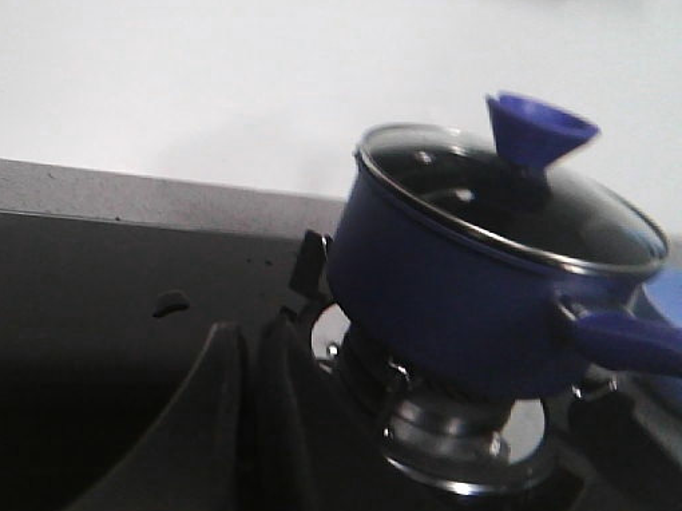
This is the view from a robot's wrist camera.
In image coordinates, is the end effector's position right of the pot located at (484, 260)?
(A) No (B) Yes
(A) No
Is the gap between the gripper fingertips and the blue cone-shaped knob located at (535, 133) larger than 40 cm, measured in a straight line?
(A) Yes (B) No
(B) No
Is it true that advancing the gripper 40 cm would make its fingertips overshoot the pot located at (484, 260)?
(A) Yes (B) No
(A) Yes
